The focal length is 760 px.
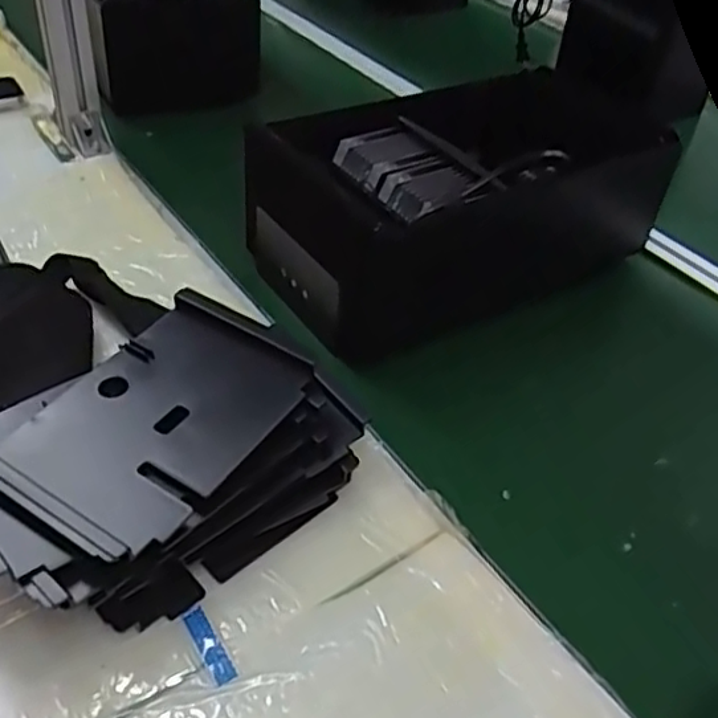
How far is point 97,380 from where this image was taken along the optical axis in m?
0.479

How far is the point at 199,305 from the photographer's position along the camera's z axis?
52.7cm

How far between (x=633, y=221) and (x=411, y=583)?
443 millimetres

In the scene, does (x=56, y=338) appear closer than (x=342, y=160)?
Yes

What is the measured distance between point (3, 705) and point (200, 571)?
4.70 inches

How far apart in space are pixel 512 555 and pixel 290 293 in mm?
331

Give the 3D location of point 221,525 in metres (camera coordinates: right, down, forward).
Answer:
(-0.081, 0.098, 0.444)

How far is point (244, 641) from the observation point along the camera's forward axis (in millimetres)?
424

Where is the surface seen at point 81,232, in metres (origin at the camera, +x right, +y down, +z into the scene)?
(-0.265, -0.121, 0.720)

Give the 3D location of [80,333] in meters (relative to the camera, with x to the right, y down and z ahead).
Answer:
(-0.216, -0.020, 0.585)

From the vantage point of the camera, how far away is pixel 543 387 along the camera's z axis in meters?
0.731

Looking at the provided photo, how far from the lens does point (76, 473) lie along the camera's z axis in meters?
0.421

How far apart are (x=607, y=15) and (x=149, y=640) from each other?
991mm

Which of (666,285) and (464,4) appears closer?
(666,285)

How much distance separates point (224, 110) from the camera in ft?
3.214

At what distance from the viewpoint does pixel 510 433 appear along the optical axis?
729mm

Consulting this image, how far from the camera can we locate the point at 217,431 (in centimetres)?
45.6

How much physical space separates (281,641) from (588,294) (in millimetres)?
453

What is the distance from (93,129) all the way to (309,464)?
555 millimetres

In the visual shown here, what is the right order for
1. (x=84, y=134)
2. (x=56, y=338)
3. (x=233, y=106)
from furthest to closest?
(x=233, y=106) → (x=84, y=134) → (x=56, y=338)

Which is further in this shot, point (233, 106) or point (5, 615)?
point (233, 106)

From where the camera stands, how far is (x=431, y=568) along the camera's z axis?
18.37 inches

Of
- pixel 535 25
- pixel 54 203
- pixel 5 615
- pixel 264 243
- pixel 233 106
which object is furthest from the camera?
pixel 535 25
